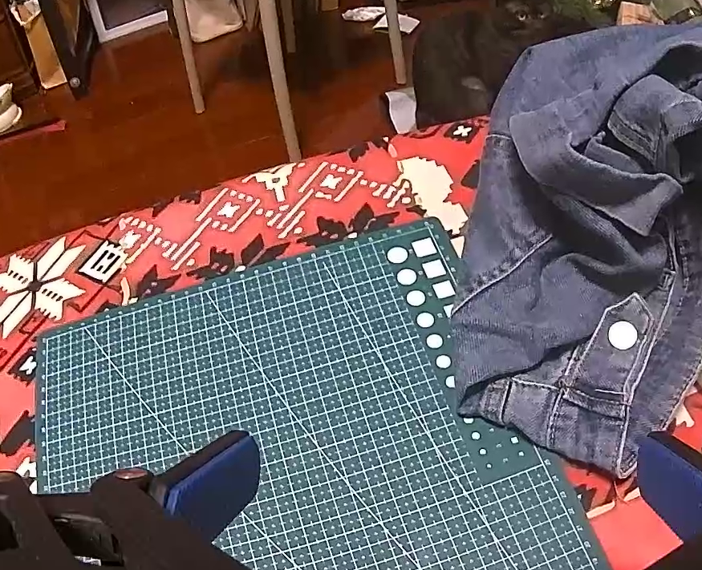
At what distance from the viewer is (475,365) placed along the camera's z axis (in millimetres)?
312

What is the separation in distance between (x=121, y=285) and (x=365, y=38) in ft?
4.409

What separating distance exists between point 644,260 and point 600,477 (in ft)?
0.400

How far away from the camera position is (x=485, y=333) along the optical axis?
0.323 meters

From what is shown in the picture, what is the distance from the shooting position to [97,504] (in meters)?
0.086

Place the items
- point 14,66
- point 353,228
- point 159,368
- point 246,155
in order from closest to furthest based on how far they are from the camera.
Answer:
point 159,368 < point 353,228 < point 246,155 < point 14,66

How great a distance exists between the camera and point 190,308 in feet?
1.239

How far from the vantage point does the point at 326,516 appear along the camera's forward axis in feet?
0.919

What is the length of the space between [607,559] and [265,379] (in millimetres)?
210

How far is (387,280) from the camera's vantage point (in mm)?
372

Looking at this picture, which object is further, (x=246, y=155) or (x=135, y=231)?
(x=246, y=155)

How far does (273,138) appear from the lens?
1309mm

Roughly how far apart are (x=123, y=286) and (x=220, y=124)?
3.452 feet

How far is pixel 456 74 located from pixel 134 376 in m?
0.910

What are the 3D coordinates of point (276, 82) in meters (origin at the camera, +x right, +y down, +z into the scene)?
(-0.151, -0.385, 1.092)

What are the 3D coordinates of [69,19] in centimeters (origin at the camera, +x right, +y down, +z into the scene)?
(-83.5, -74.7, 145.5)

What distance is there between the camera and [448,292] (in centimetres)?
36.3

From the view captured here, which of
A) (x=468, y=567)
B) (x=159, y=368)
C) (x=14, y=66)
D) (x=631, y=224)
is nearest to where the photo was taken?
(x=468, y=567)

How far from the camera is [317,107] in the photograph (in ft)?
4.482

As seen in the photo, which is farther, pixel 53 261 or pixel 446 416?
pixel 53 261

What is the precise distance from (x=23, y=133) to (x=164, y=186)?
1.962 feet

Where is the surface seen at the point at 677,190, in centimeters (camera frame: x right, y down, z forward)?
(16.9, -5.1, 27.7)

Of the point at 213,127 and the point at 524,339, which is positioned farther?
the point at 213,127
